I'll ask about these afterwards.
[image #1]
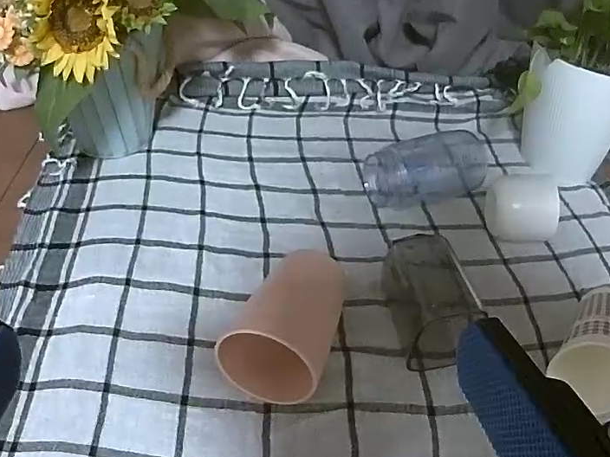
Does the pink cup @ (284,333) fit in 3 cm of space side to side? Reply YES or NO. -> NO
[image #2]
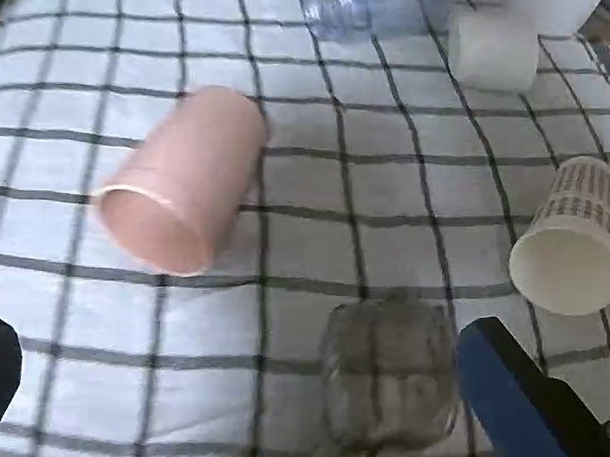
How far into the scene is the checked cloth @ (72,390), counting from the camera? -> Roughly 27.1 cm.
